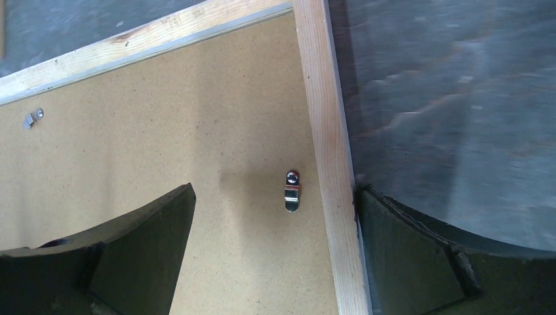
(1) is the gripper right of the brown backing board at (193, 117)
Yes or no?
Solution: Yes.
(2) Checking: how far is the brown backing board at (193, 117) from my camera right now in cm? Round it.
Solution: 18 cm.
